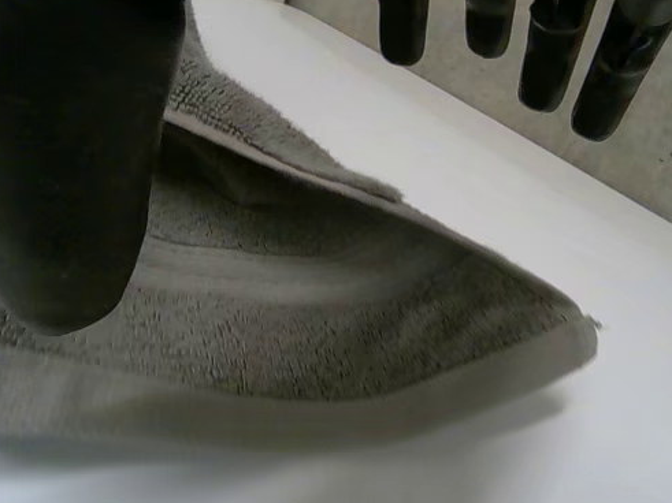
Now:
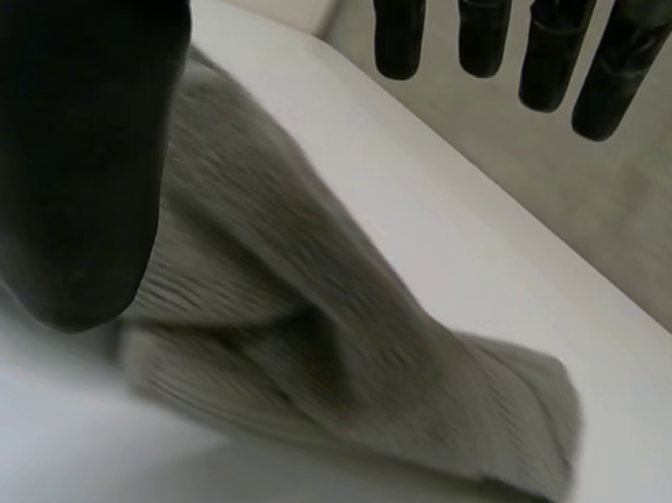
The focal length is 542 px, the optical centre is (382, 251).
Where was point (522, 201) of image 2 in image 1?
[516, 128]
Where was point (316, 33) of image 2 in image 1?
out of view
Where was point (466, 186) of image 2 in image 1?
[458, 121]
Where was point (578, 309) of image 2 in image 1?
[587, 216]
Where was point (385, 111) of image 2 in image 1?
[366, 63]
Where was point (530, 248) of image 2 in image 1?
[531, 168]
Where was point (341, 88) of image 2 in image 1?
[319, 46]
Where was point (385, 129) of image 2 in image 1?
[370, 78]
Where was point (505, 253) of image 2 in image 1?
[508, 174]
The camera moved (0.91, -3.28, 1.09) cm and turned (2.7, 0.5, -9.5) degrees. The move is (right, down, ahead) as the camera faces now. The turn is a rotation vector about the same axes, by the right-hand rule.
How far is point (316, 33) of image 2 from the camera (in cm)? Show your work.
Same point in image 1: out of view, so can't triangulate
Depth ≈ 94.6 cm
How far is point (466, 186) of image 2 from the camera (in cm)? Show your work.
Same point in image 1: (458, 121)
Lens distortion: small
Corrected for the turn = (458, 121) rotated by (-2.7, -0.5, 9.5) degrees = (471, 161)
Disparity in y = 161 − 186 = -25 px
Pixels from centre = 161 − 251 = -90 px
Depth = (focal length × move down − pixels from centre × move ahead) / disparity = (542 × (-3.28) − (-90) × 1.09) / (-25) = (-1777.76 − (-98.1)) / (-25) = -1679.66 / (-25) = 67.2 cm
